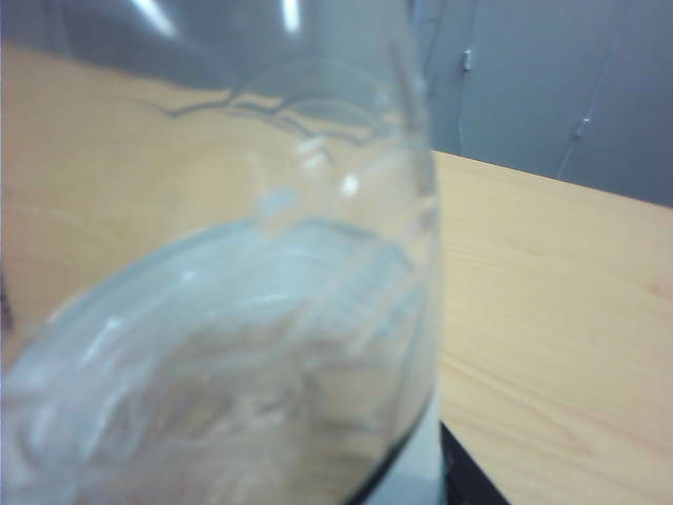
### what is distance of pixel x=651, y=211 to the camera
0.49 m

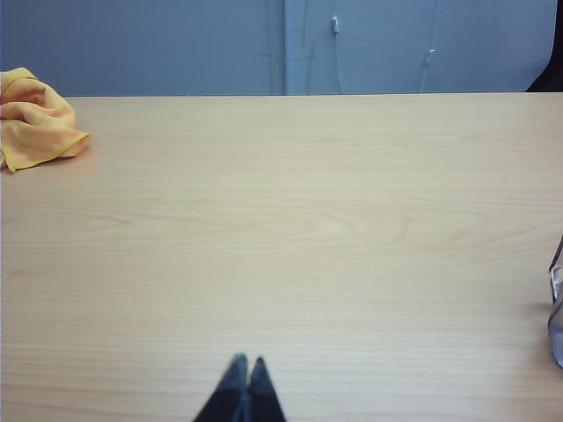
### what is distance of the yellow cloth at x=34, y=119 to the camera
0.48 m

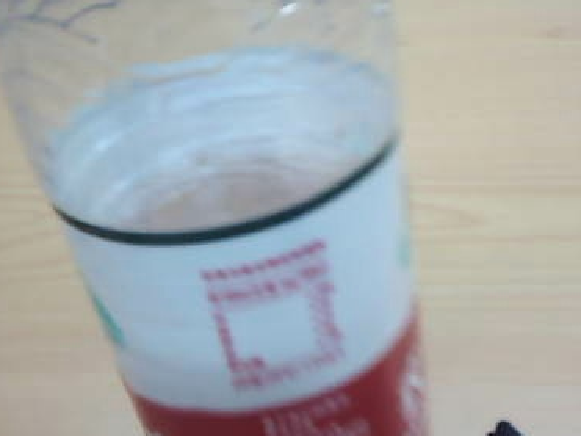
### what is distance of pixel x=371, y=396 to the camera
0.13 m

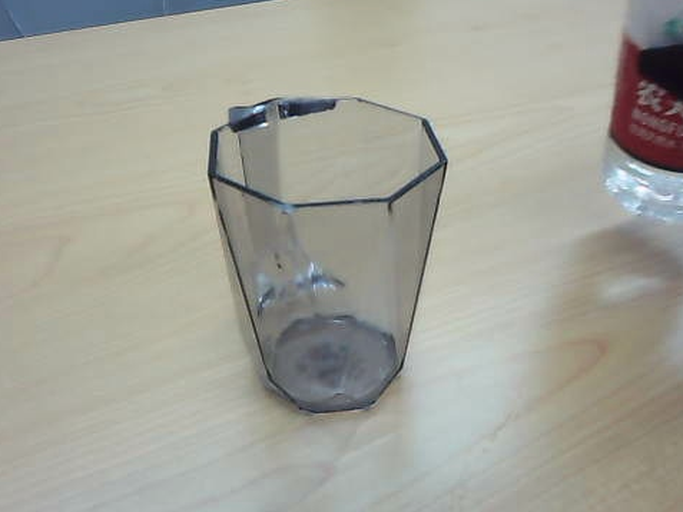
### what is distance of the bottle at x=670, y=178 to the camera
0.30 m

